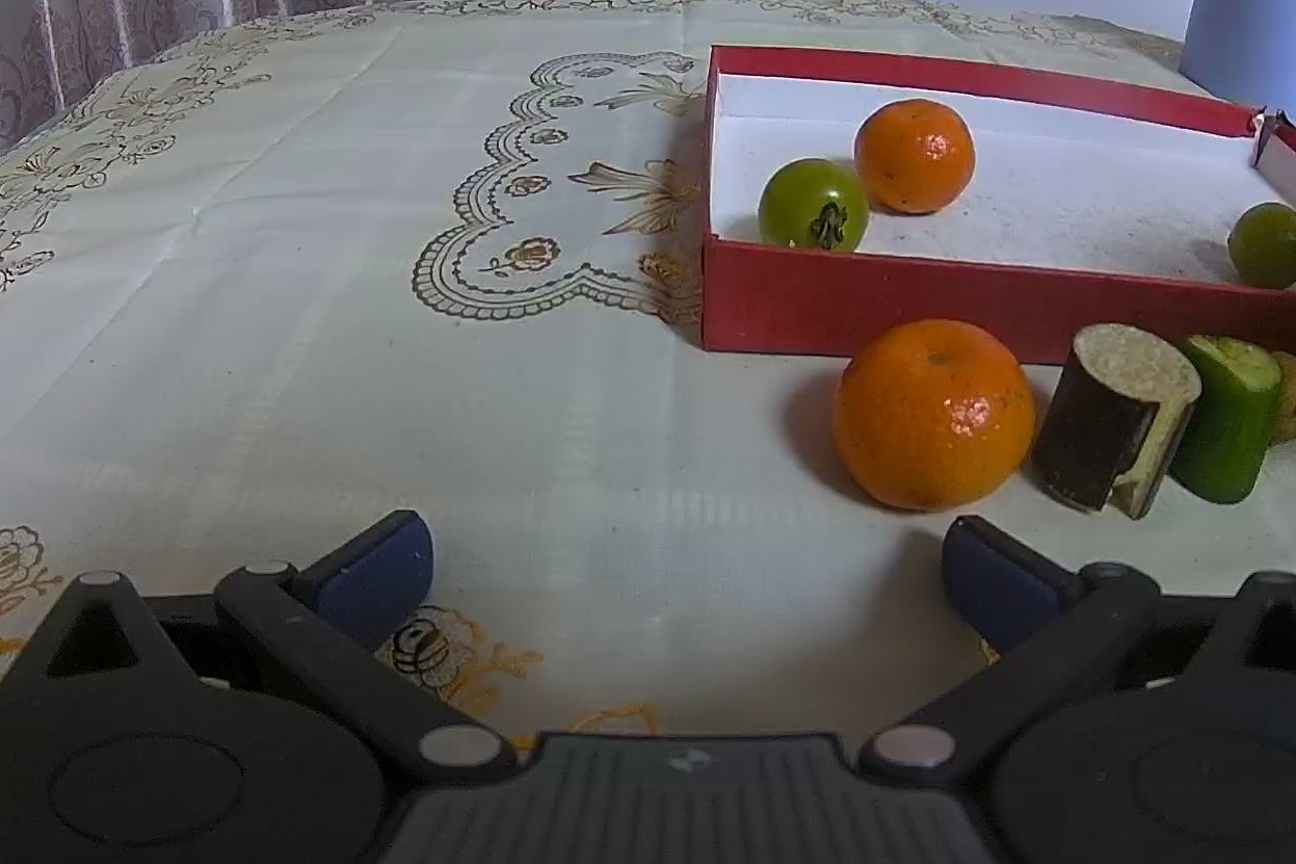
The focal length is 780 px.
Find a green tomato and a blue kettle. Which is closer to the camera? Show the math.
Green tomato: pixel (816, 200), depth ≈ 22.2 cm
Blue kettle: pixel (1272, 35), depth ≈ 43.4 cm
Depths: 22.2 < 43.4
Closer: green tomato
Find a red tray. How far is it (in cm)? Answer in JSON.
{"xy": [1105, 194], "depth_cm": 30.1}
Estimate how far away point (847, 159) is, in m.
0.31
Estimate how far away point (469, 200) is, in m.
0.29
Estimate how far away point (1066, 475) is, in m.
0.16
